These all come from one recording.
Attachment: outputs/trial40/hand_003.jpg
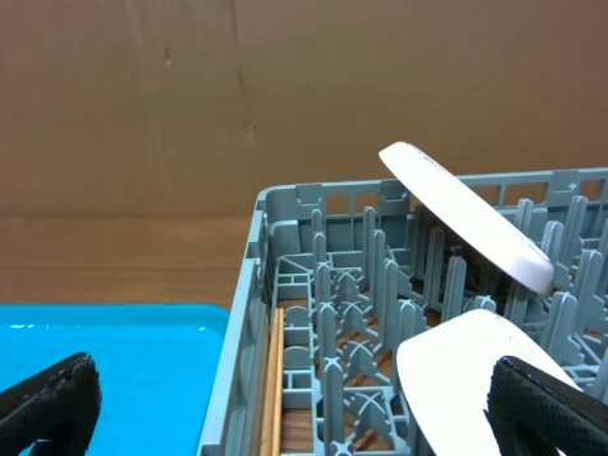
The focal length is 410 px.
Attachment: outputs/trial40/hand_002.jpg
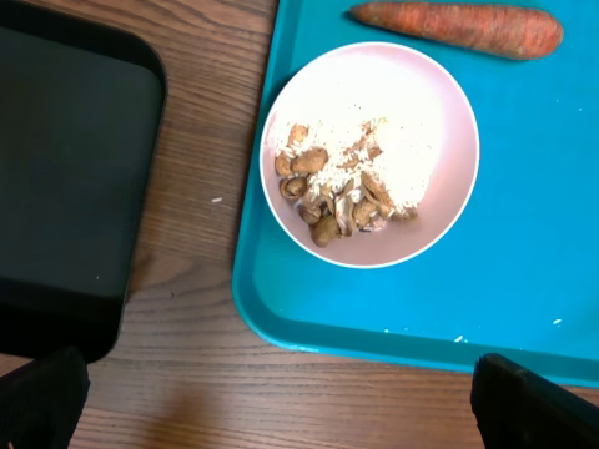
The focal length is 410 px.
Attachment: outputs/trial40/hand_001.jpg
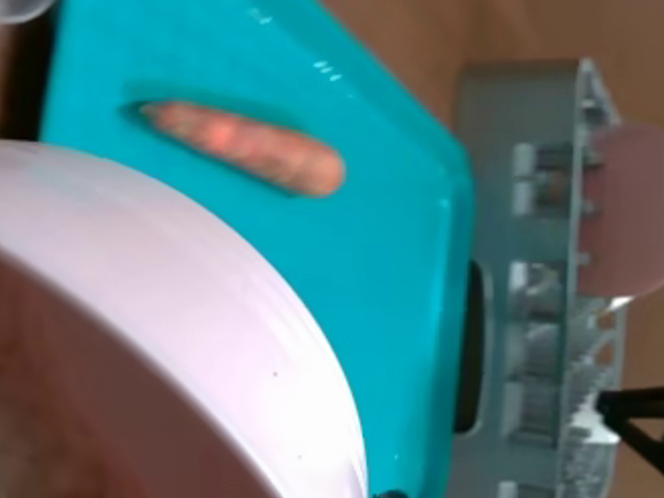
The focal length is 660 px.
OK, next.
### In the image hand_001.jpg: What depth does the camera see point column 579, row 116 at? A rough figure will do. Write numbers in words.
fifty-three centimetres

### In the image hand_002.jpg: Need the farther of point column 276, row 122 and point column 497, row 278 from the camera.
point column 497, row 278

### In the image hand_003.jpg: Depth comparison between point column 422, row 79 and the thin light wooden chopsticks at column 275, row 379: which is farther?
point column 422, row 79

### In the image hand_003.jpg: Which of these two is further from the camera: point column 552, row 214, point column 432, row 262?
point column 552, row 214

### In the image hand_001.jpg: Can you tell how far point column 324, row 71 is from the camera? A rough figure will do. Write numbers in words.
thirty-six centimetres

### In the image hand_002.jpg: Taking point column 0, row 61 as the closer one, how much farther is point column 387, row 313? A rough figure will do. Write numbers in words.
seven centimetres

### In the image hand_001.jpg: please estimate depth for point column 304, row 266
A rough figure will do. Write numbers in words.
thirty-five centimetres

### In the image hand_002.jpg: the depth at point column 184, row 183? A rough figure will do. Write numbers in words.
twenty-five centimetres

